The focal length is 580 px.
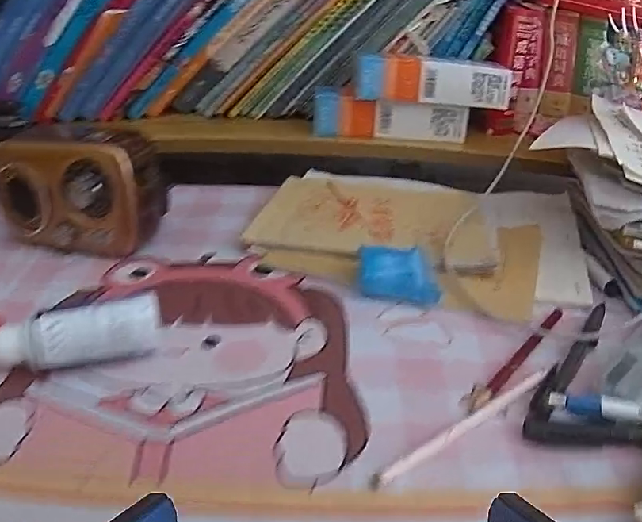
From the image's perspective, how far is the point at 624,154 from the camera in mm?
393

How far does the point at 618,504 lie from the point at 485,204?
1.014 ft

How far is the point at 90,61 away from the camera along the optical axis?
588 millimetres

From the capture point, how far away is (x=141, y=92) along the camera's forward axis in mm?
604

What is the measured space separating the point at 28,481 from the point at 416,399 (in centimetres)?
19.8

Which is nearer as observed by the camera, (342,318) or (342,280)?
(342,318)

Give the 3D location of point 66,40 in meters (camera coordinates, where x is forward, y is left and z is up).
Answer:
(0.576, 0.273, 0.250)

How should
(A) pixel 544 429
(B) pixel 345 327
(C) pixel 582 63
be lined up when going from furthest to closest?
(C) pixel 582 63
(B) pixel 345 327
(A) pixel 544 429

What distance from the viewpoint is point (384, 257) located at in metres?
0.375

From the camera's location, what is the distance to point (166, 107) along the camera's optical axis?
62.6 centimetres

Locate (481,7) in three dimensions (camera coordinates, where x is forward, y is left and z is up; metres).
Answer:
(0.552, -0.159, 0.264)

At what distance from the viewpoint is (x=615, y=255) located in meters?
0.412

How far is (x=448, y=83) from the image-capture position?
0.528 meters

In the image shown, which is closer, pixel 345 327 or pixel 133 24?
pixel 345 327

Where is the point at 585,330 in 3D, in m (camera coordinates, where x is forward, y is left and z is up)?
(0.352, -0.170, -0.040)

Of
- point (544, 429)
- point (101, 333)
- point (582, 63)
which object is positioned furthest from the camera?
point (582, 63)

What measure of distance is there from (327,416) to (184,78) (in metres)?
0.442

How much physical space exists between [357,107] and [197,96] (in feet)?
0.591

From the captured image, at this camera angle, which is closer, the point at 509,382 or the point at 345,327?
the point at 509,382

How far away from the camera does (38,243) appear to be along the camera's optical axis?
435 millimetres

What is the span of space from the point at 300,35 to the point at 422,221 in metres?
0.247

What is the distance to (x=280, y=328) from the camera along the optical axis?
349 millimetres

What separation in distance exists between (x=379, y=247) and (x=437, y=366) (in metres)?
0.097
